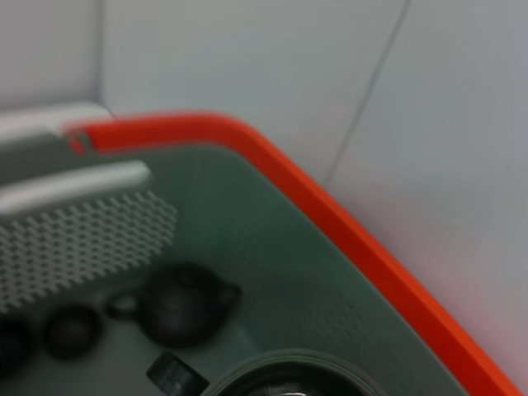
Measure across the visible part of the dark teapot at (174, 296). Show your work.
Physical span: about 6.8 cm
Endpoints: (151, 338), (192, 265)
Apparent span = sqrt((192 - 151)^2 + (338 - 265)^2) = 84 px
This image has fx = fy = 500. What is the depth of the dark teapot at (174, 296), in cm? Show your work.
Distance = focal length * physical span / apparent span = 500 * 6.8 / 84 = 40.5 cm
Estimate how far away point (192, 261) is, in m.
0.440
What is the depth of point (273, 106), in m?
0.440
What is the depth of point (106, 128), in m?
0.336
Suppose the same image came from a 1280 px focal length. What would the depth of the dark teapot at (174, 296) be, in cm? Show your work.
Distance = focal length * physical span / apparent span = 1280 * 6.8 / 84 = 103.6 cm
